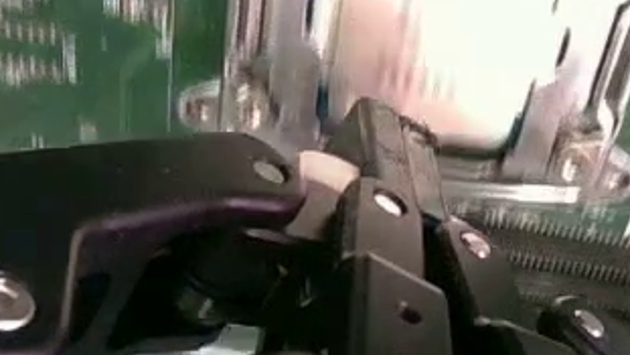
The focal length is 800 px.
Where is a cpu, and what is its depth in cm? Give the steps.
Location: (440, 25)
Opposite edges: (314, 12), (553, 43)
Size in pixels = sqrt((553 - 314)**2 + (43 - 12)**2) = 241 px
Physical size ~ 4.8 cm
Depth = focal length * physical size / size in pixels = 800 * 4.8 / 241 = 15.9 cm
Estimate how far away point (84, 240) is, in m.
0.083
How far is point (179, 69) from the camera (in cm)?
17.6
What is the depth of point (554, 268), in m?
0.193
